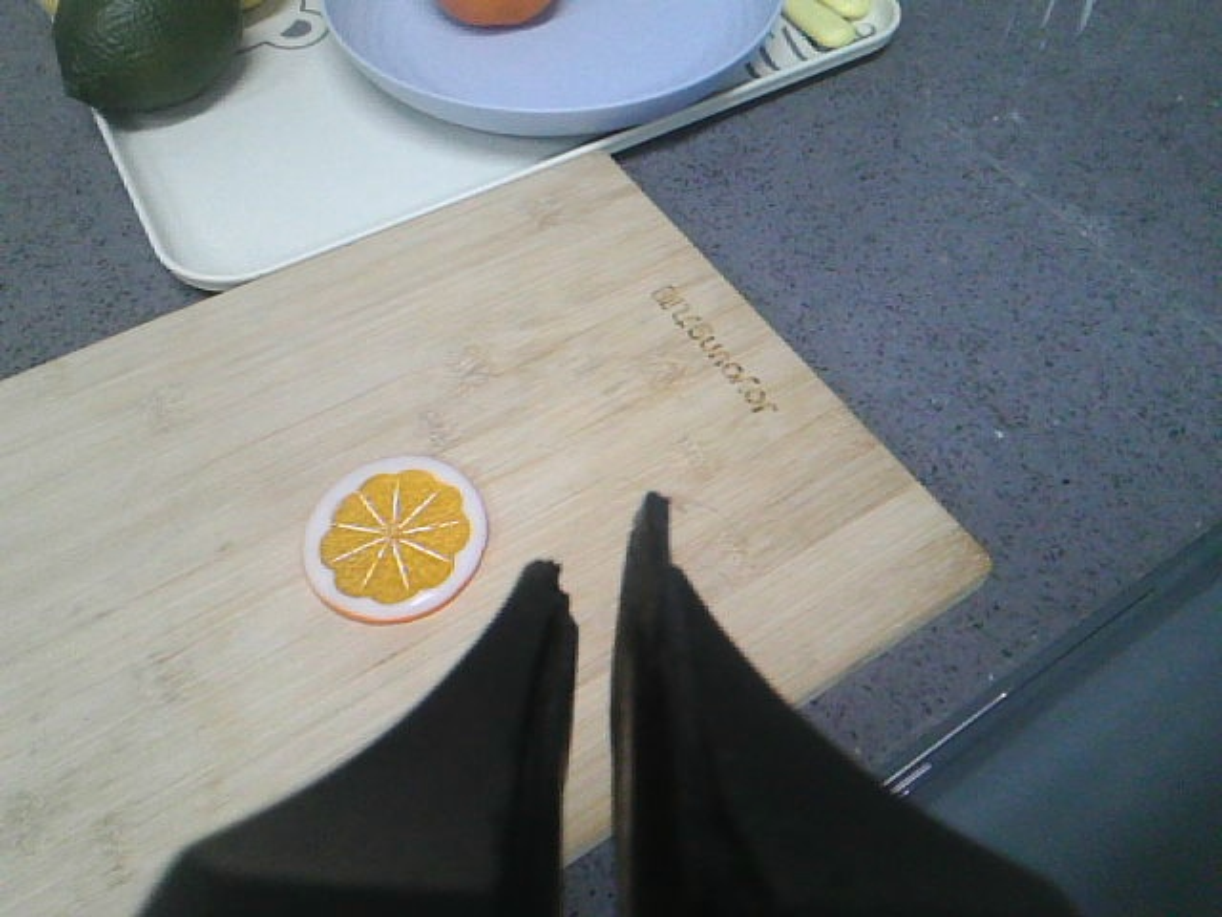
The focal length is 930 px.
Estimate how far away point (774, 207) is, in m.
0.414
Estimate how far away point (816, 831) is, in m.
0.066
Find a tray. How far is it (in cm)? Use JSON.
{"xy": [294, 161], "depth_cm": 43.1}
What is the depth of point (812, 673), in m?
0.279
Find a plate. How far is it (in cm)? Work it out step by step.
Pixel: (596, 65)
Endpoints: (359, 67), (736, 67)
Size in the image = 736 − 359 = 377 px
Physical size ≈ 17.5 cm
Depth = focal length × physical size / size in the image = 930 × 17.5 / 377 = 43.2 cm
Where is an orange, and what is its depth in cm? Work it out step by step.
Pixel: (396, 535)
Endpoints: (306, 539), (485, 539)
Size in the image = 485 − 306 = 179 px
Physical size ≈ 5.6 cm
Depth = focal length × physical size / size in the image = 930 × 5.6 / 179 = 29.1 cm
